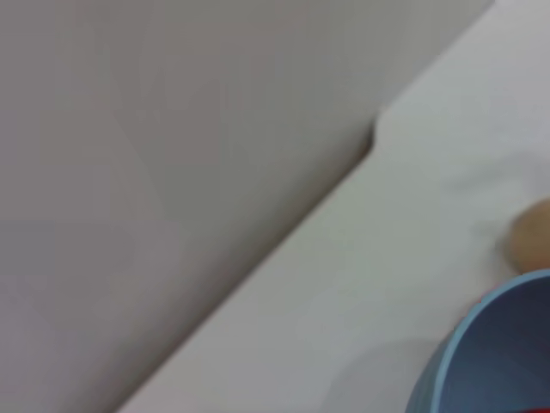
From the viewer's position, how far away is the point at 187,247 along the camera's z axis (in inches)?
14.44

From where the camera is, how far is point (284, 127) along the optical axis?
0.391 m

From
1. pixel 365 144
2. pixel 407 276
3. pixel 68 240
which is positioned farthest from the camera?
pixel 365 144

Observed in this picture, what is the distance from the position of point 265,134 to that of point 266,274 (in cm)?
10.8

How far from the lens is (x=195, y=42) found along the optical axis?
29.4 cm

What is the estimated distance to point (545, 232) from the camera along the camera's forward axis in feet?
1.125

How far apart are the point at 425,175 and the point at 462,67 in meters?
0.165

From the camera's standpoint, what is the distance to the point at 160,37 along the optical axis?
275 millimetres

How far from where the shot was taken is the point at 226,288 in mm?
426

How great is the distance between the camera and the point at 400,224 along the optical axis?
419mm

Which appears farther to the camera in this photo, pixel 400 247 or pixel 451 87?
pixel 451 87

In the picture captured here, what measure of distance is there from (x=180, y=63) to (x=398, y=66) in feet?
0.855

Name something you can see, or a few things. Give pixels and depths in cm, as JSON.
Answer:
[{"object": "stepped notch", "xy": [371, 142], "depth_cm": 50.8}]

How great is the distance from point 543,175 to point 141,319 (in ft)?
1.098

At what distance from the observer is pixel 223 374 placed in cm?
35.7

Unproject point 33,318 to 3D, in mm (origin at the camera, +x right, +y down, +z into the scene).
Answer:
(-131, 61, 294)

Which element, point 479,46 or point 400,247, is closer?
point 400,247

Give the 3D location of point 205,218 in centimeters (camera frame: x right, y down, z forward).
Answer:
(-4.5, 0.7, 36.7)
